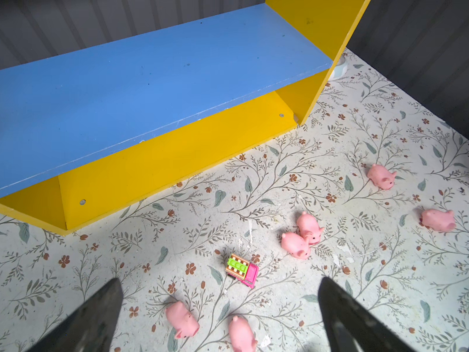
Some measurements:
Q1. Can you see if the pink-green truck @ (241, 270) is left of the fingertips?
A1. No.

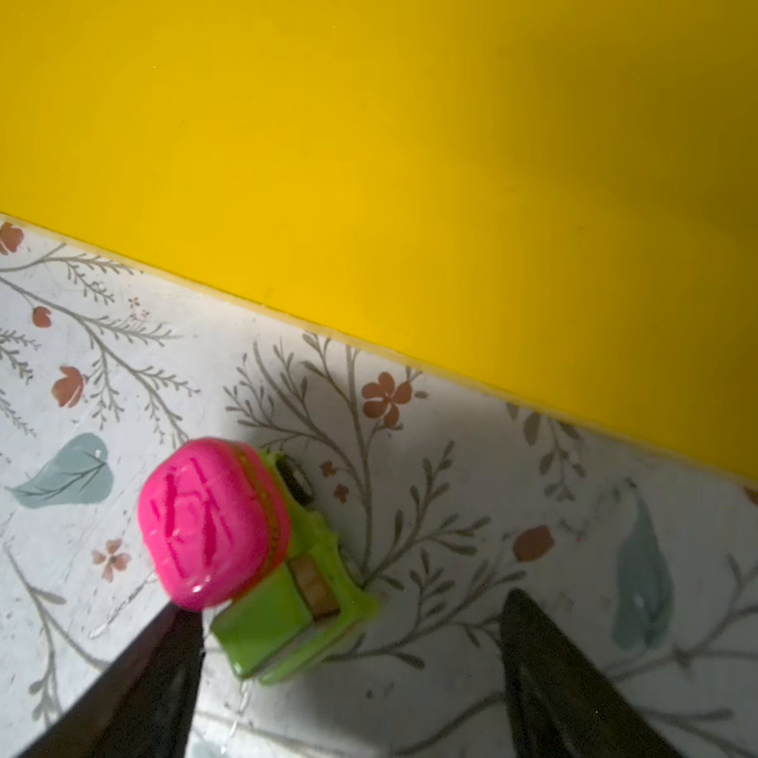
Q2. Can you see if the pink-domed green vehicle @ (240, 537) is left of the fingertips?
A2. Yes.

